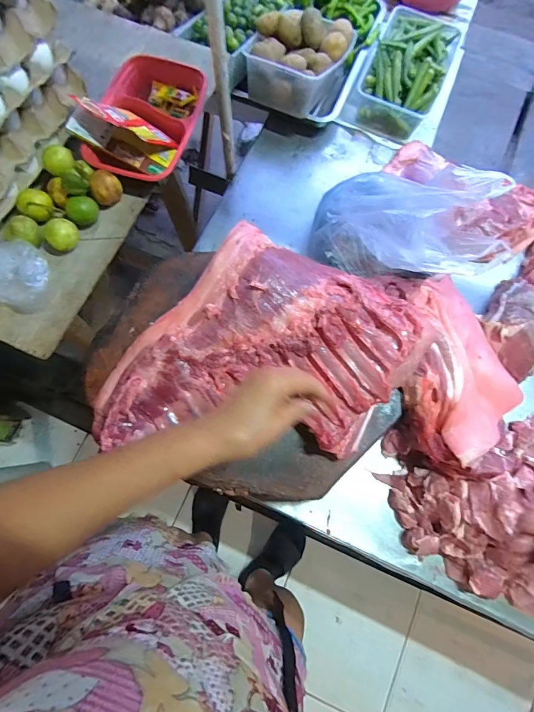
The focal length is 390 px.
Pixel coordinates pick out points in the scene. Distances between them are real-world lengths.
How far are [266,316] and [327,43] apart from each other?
57.0 centimetres

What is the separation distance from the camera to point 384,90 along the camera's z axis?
77.9 centimetres

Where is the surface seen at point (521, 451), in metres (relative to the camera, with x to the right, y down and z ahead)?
(0.424, 0.159, 0.642)

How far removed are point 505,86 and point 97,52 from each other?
79.40 inches

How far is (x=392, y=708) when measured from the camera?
1108 millimetres

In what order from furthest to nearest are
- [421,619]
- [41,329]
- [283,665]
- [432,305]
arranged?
[421,619], [432,305], [41,329], [283,665]

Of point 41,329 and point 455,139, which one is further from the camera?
point 455,139

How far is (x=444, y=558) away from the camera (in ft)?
2.028

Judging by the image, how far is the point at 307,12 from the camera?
28.02 inches

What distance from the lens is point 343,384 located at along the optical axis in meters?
0.516

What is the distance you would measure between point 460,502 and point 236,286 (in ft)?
1.481

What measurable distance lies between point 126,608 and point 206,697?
0.100m

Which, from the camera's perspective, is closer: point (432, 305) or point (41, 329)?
point (41, 329)

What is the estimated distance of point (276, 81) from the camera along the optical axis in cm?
71.8

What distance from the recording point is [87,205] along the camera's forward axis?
57.2cm

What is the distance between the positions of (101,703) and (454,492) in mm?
527

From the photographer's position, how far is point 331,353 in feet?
1.709

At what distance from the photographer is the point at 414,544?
0.601 m

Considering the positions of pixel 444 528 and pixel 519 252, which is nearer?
pixel 444 528

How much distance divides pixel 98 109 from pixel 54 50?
0.081m

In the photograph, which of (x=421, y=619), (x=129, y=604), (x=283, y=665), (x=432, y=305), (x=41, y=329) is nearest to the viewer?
(x=129, y=604)

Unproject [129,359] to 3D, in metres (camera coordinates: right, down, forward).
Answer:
(-0.192, 0.005, 0.540)

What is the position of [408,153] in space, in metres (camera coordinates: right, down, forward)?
(0.280, -0.401, 0.762)
